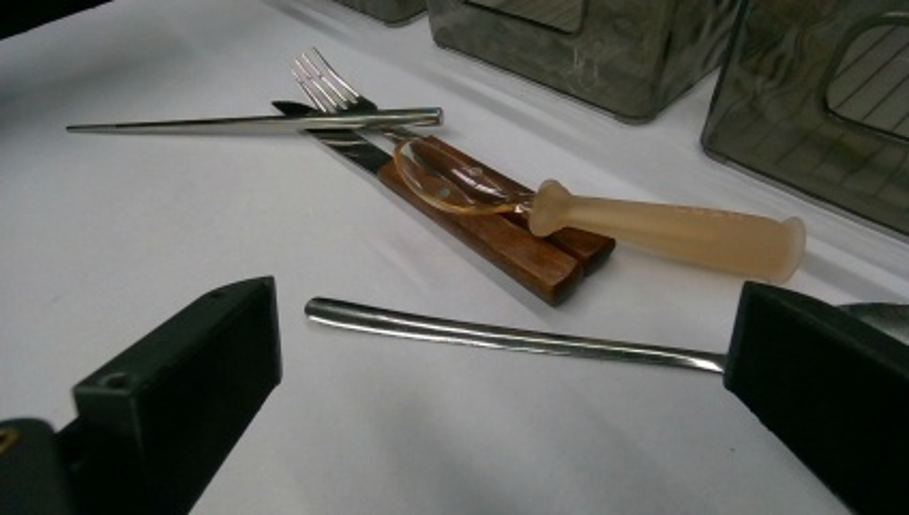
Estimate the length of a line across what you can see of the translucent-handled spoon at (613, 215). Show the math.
Real size ≈ 13.4 cm
Edges: (399, 171), (800, 254)
Apparent size = √((800 - 399)² + (254 - 171)²) = 409 px
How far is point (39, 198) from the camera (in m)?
0.24
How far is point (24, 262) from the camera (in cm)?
20.5
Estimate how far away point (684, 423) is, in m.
0.12
